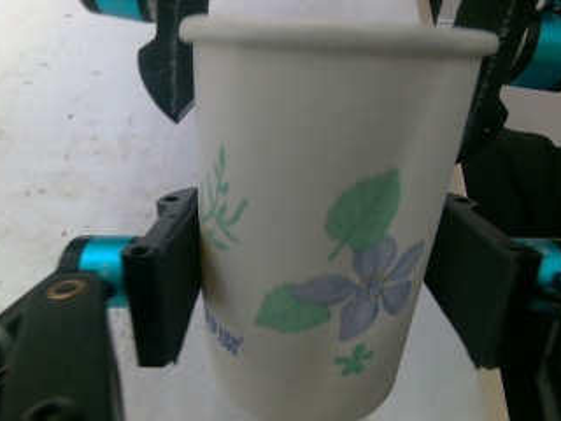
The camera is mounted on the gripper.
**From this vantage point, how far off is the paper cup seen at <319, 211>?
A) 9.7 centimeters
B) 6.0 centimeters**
B)

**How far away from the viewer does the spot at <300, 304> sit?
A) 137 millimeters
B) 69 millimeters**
B)

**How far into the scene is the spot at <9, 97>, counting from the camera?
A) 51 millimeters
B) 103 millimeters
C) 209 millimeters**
C)

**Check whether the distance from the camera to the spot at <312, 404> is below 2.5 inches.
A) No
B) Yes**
A)

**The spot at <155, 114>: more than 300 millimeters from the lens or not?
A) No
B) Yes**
A)

